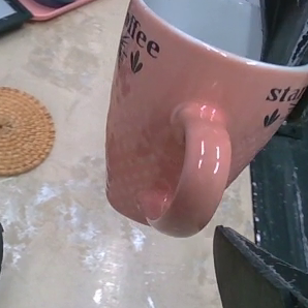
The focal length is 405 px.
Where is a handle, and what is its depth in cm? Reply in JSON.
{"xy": [190, 162], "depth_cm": 11.0}
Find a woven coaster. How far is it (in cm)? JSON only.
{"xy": [0, 129], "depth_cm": 40.7}
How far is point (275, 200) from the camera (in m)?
0.489
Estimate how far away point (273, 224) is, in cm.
47.1
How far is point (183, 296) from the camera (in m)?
0.394
